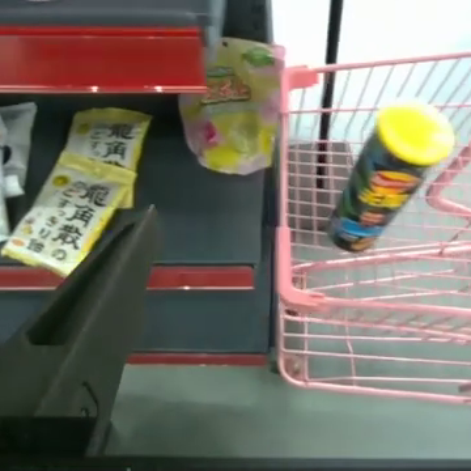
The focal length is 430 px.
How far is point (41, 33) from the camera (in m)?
0.265
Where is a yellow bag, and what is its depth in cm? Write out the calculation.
Location: (59, 229)
Opposite edges: (36, 266), (101, 162)
Size in pixels = √((101 − 36)² + (266 − 162)²) = 123 px
True size ≈ 18.9 cm
Distance from the camera = focal length × true size / size in pixels = 430 × 18.9 / 123 = 66.1 cm
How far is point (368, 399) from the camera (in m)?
1.056
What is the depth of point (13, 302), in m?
1.022
